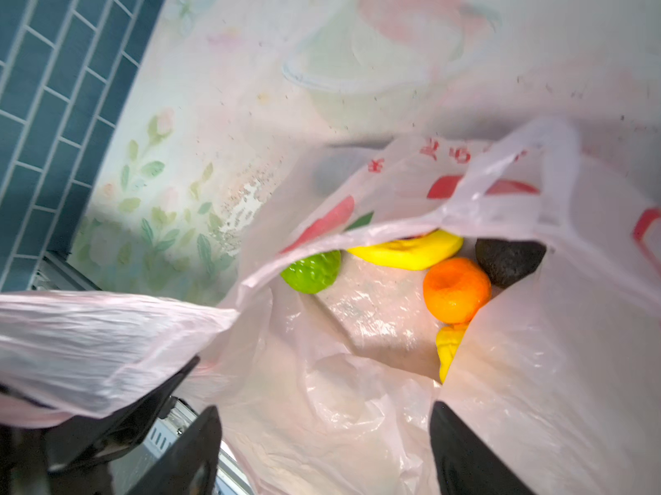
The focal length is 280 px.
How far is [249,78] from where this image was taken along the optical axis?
17.52 inches

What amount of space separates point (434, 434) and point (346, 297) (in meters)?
0.26

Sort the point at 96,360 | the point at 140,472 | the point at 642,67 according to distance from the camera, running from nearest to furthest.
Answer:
1. the point at 96,360
2. the point at 642,67
3. the point at 140,472

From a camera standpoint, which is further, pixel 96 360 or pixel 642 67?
pixel 642 67

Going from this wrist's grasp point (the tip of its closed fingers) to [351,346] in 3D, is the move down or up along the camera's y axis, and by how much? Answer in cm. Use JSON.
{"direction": "down", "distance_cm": 5.9}

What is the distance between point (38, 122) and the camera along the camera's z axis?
45.4 centimetres

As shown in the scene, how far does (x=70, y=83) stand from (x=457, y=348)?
708 millimetres

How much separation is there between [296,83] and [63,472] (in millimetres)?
447

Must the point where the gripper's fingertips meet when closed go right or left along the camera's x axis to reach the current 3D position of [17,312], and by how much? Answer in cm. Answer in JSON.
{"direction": "left", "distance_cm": 12.3}

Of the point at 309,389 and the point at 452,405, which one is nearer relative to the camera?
the point at 452,405

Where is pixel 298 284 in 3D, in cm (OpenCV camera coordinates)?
(-3.6, 3.9, 30.3)

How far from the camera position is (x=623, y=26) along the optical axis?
30.5cm

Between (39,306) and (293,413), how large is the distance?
0.30 meters

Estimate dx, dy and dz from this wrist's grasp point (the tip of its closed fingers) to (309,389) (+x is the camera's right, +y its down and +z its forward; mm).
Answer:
(-23, 112, 248)

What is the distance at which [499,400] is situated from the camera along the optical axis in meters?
0.20

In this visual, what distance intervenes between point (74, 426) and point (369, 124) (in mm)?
381

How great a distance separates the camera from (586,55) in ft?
1.02

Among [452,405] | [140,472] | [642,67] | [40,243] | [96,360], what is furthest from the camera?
[40,243]

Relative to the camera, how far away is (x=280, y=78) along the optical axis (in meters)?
0.43

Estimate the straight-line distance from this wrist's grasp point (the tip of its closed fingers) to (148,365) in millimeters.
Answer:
101

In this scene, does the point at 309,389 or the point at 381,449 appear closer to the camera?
the point at 381,449

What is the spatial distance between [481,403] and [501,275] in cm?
11.7

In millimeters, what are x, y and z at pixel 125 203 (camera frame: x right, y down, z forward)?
(-377, -74, 494)

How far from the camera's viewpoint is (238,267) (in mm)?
398

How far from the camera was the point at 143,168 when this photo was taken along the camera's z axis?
1.616 feet

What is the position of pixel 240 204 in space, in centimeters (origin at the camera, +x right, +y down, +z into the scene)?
(-13.7, -6.0, 41.6)

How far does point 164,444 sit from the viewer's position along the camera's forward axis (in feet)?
1.28
